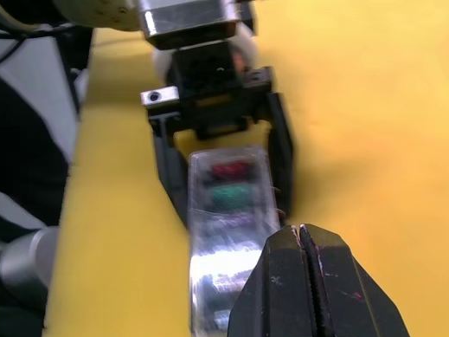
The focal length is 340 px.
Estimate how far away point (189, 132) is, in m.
0.235
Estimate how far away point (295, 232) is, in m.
0.087
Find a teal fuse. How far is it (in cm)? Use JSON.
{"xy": [227, 197], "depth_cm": 15.8}
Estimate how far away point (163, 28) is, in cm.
13.7
